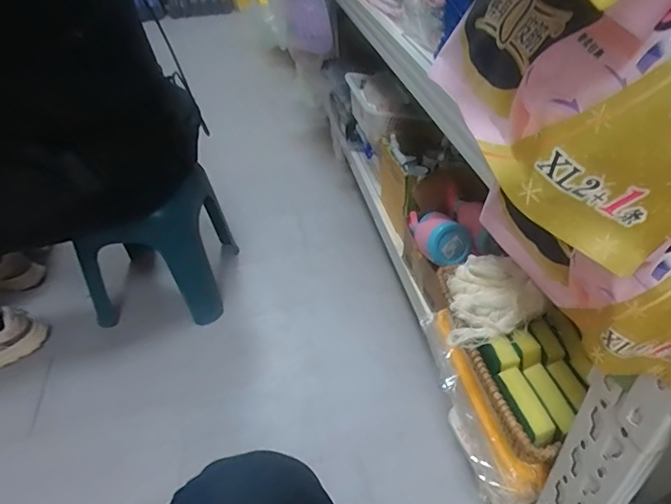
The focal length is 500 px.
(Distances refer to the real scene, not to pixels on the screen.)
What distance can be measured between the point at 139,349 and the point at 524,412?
86.5 centimetres

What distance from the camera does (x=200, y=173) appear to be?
3.778ft

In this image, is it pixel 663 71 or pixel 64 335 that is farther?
pixel 64 335

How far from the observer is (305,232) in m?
1.47

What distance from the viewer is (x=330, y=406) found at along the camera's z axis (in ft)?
3.40

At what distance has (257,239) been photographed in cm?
142.6

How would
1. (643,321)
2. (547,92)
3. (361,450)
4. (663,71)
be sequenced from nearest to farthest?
(663,71)
(547,92)
(643,321)
(361,450)

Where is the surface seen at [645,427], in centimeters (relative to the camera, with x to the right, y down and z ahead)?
(24.8, 14.1, 38.2)

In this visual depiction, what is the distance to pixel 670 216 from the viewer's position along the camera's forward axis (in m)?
0.20

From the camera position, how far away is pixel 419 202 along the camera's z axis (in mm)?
1105

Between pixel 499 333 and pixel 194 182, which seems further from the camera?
pixel 194 182

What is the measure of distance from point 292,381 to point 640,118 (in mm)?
984

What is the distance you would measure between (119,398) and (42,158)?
1.613ft

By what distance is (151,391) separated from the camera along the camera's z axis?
1055 millimetres

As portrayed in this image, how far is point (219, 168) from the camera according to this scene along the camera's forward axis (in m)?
1.31

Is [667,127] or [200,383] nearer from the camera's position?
[667,127]

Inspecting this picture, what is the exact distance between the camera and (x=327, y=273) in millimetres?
1343

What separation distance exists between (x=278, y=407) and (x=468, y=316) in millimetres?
510

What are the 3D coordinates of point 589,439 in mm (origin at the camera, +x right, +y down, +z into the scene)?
(248, 183, 470)

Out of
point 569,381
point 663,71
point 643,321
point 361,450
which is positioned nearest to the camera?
point 663,71

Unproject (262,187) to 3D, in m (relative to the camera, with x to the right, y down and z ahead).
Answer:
(-0.209, -0.184, 1.453)

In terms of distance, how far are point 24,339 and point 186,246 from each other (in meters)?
0.41

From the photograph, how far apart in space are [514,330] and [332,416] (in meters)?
0.49
